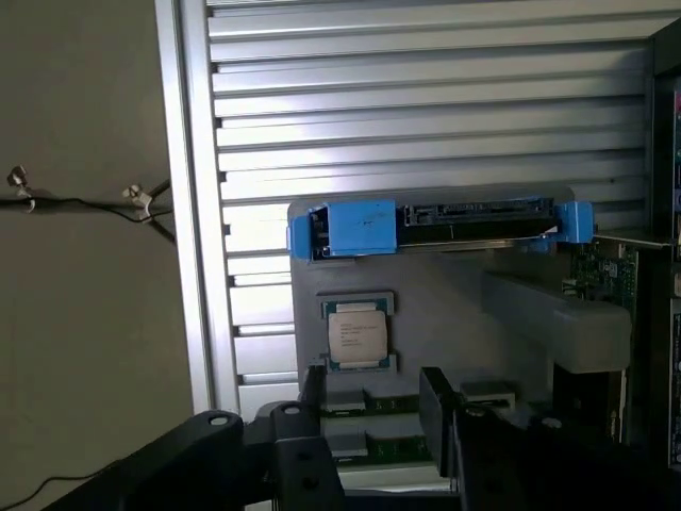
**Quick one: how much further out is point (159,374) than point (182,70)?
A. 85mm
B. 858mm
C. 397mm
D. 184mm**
B.

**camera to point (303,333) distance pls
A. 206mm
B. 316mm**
B.

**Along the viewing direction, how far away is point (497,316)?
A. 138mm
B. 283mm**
B.

